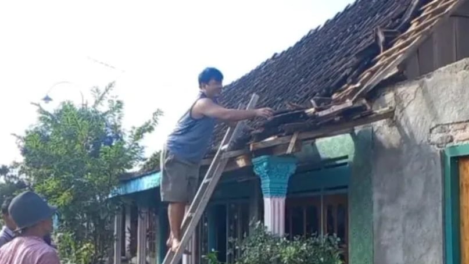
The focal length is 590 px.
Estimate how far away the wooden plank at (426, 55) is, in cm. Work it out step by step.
Edges: (425, 40), (426, 73)
Physical span ≈ 30.9 cm
Apparent span = √((426 − 425)² + (73 − 40)²) = 33 px
Depth = focal length × physical span / apparent span = 590 × 30.9 / 33 = 552.5 cm
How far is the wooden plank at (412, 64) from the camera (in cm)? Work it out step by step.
Edges: (412, 54), (413, 78)
Physical span ≈ 22.4 cm
Apparent span = √((413 − 412)² + (78 − 54)²) = 24 px
Depth = focal length × physical span / apparent span = 590 × 22.4 / 24 = 550.7 cm
